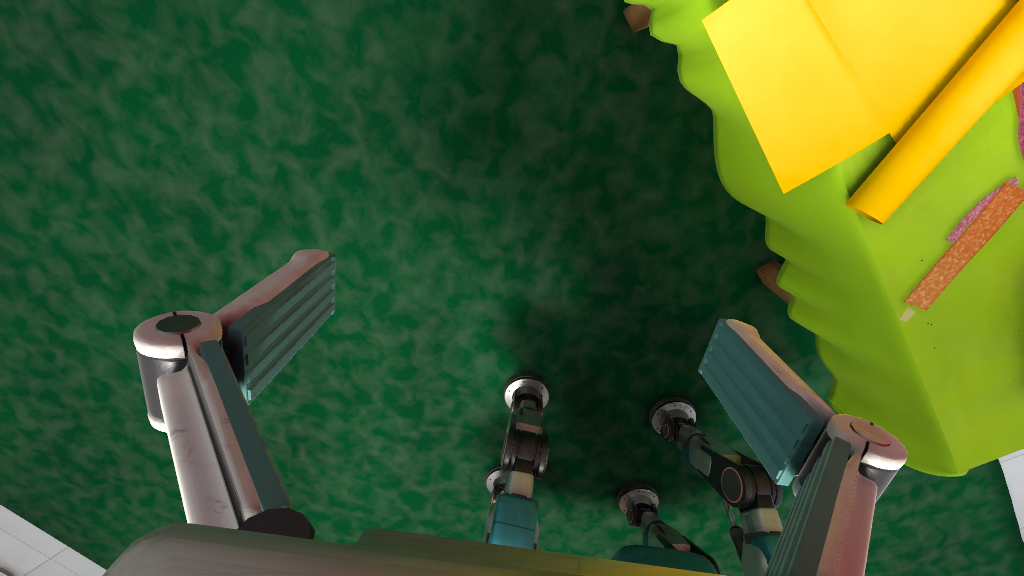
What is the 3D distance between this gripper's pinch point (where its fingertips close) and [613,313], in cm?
74.1

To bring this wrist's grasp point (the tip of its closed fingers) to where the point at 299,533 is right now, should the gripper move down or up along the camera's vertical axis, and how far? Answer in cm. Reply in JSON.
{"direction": "down", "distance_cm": 1.9}

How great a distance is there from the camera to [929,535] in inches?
44.50

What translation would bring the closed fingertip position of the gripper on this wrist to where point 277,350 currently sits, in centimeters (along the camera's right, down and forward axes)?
(-7.3, 0.8, -4.3)

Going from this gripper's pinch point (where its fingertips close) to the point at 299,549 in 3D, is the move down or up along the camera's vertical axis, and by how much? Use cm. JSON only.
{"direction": "down", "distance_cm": 1.7}

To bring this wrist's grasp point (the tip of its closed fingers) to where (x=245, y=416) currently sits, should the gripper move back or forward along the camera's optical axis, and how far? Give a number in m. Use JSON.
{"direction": "back", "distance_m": 0.087}

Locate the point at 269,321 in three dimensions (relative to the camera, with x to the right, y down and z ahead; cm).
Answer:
(-6.6, 0.9, 12.1)

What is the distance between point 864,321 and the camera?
43.5cm

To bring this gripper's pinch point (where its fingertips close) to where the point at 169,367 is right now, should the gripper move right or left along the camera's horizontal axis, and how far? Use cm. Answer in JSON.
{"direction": "left", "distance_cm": 8.3}

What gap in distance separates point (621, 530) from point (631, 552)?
66.4cm

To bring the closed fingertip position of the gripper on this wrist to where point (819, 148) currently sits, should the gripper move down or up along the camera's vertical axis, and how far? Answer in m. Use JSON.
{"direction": "up", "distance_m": 0.114}

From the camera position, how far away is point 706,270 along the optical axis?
2.766ft

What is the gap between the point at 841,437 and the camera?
11.3cm

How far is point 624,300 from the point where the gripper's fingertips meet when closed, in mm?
733

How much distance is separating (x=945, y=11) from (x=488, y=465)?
1034 millimetres

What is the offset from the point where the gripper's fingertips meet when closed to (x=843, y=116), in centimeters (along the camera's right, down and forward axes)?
(23.4, -13.4, 15.0)

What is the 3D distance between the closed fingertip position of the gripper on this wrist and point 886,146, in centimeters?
33.7

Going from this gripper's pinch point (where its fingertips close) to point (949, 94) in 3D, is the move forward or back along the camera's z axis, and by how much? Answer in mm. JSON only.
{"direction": "forward", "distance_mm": 128}

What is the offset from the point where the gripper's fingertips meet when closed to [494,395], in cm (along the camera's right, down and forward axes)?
(-4.4, 22.5, 80.3)

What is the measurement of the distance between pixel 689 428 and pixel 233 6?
3.504 ft
